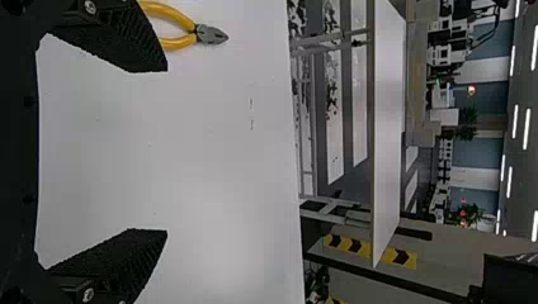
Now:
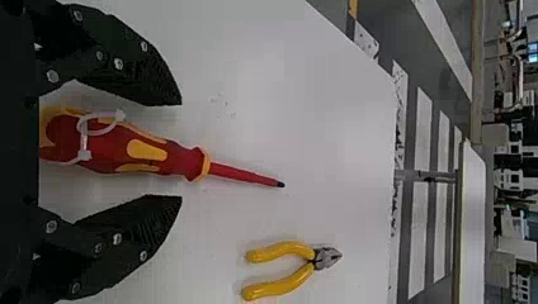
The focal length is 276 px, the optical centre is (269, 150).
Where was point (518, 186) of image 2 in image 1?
[446, 61]
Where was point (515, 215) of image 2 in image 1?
[443, 88]
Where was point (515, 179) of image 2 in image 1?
[444, 54]
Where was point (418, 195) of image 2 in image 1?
[357, 77]
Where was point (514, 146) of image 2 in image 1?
[445, 21]
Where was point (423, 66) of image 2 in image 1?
out of view
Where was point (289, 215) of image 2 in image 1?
out of view
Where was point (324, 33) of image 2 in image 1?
out of view
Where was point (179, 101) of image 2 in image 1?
out of view
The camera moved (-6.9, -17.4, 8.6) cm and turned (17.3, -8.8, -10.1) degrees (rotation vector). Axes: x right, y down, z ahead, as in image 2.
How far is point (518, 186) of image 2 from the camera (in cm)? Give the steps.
Same point in image 1: (446, 61)
Lens distortion: small
With the camera's turn undone = (446, 61) rotated by (-17.3, 8.8, 10.1) degrees = (512, 180)
Shift in x = 512 - 518 = -6 px, too small to triangulate
Depth ≈ 682.1 cm
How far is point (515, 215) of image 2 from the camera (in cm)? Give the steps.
Same point in image 1: (443, 88)
Lens distortion: small
With the camera's turn undone = (443, 88) rotated by (-17.3, 8.8, 10.1) degrees = (510, 209)
Shift in y = 209 - 215 = -6 px, too small to triangulate
Depth ≈ 679.7 cm
